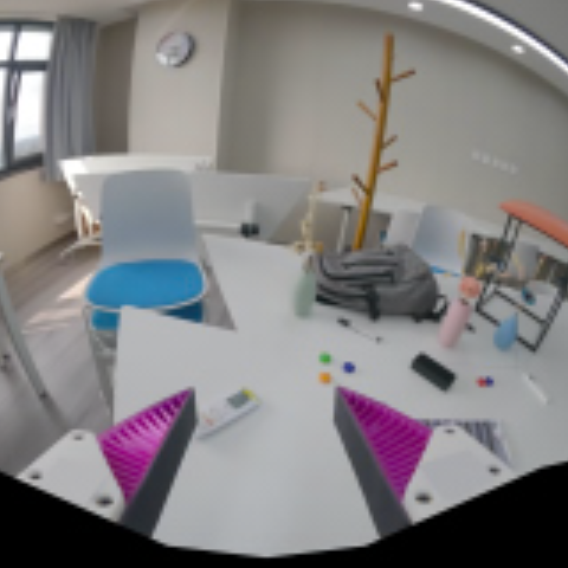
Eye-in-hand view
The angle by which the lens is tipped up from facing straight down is 61 degrees.
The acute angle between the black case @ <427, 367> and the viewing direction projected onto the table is 45 degrees.
